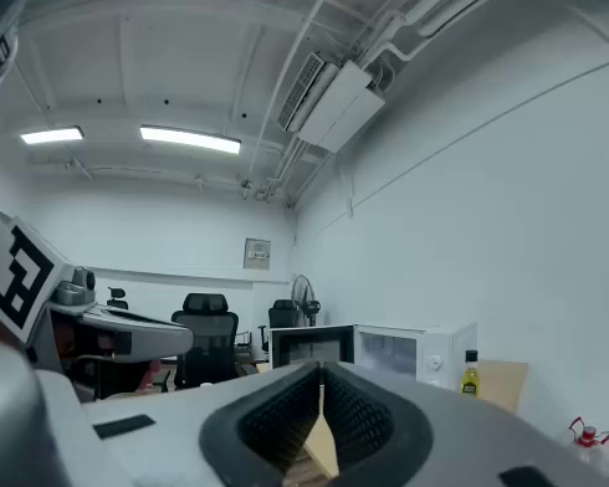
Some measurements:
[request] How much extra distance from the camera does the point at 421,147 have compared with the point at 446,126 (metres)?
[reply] 0.20 m
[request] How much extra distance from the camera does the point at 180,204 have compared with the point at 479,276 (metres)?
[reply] 2.21 m
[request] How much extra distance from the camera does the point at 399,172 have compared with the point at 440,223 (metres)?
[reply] 0.41 m
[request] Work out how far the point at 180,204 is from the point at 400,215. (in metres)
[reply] 3.34 m
